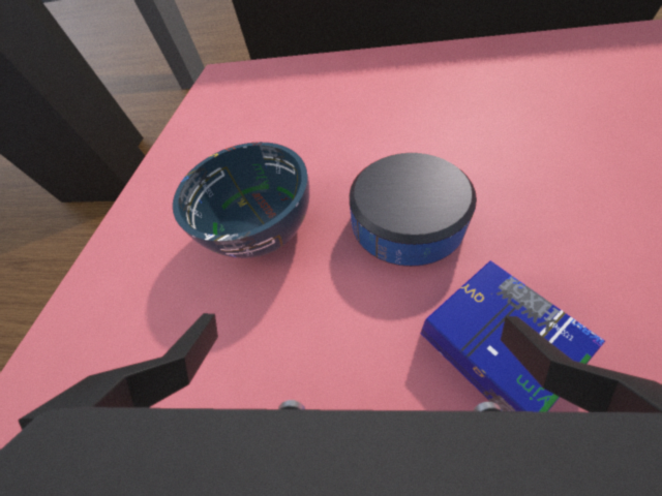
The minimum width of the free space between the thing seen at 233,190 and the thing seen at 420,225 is 28mm.
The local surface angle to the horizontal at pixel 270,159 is 81°.
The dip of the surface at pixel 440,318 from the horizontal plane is 0°.
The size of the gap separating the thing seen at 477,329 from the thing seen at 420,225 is 24mm.
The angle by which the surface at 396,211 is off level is 0°.
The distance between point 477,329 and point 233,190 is 207mm.
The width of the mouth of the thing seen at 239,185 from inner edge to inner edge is 88mm.
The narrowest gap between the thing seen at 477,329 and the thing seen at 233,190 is 100mm.
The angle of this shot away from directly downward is 35°.
